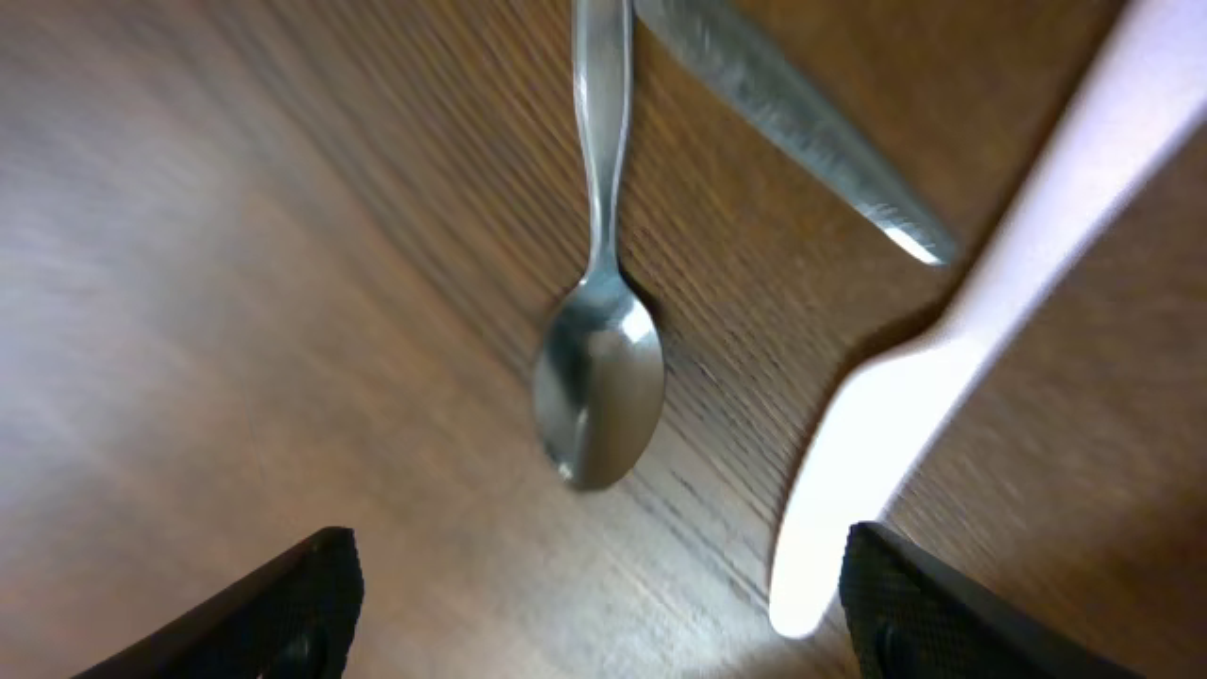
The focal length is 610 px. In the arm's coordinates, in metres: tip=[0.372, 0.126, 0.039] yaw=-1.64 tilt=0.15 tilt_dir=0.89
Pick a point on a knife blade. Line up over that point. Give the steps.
Knife blade: pixel (793, 123)
Going straight down, the gripper lands at: (626, 426)
Offset right in the picture ≈ 0.029 m
Offset up in the picture ≈ 0.063 m
Picture right, in the arm's axes = (cos(yaw), sin(yaw)) = (cos(-1.64), sin(-1.64)) = (-0.069, -0.998)
Picture up, in the arm's axes = (-sin(yaw), cos(yaw)) = (0.998, -0.069)
Move = offset right × picture right + offset up × picture up = 0.029 × (-0.069, -0.998) + 0.063 × (0.998, -0.069) = (0.061, -0.033) m
Target = tip + move = (0.372, 0.126) + (0.061, -0.033) = (0.433, 0.093) m
Length of the move = √(0.061² + (-0.033)²) = 0.069 m
Lined up before moving (within 0.02 m)? 0.069 ≥ 0.02, so no
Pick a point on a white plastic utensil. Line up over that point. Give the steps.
White plastic utensil: pixel (943, 359)
Going straight down, the gripper lands at: (626, 426)
Offset right in the picture ≈ 0.065 m
Offset up in the picture ≈ 0.019 m
Picture right, in the arm's axes = (cos(yaw), sin(yaw)) = (cos(-1.64), sin(-1.64)) = (-0.069, -0.998)
Picture up, in the arm's axes = (-sin(yaw), cos(yaw)) = (0.998, -0.069)
Move = offset right × picture right + offset up × picture up = 0.065 × (-0.069, -0.998) + 0.019 × (0.998, -0.069) = (0.014, -0.066) m
Target = tip + move = (0.372, 0.126) + (0.014, -0.066) = (0.386, 0.060) m
Length of the move = √(0.014² + (-0.066)²) = 0.067 m
Lined up before moving (within 0.02 m)? 0.067 ≥ 0.02, so no
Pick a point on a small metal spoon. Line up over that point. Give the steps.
Small metal spoon: pixel (602, 378)
Going straight down, the gripper lands at: (626, 426)
Offset right in the picture ≈ -0.005 m
Offset up in the picture ≈ 0.012 m
Picture right, in the arm's axes = (cos(yaw), sin(yaw)) = (cos(-1.64), sin(-1.64)) = (-0.069, -0.998)
Picture up, in the arm's axes = (-sin(yaw), cos(yaw)) = (0.998, -0.069)
Move = offset right × picture right + offset up × picture up = -0.005 × (-0.069, -0.998) + 0.012 × (0.998, -0.069) = (0.012, 0.004) m
Target = tip + move = (0.372, 0.126) + (0.012, 0.004) = (0.384, 0.130) m
Length of the move = √(0.012² + 0.004²) = 0.013 m
Lined up before moving (within 0.02 m)? 0.013 < 0.02, so yes
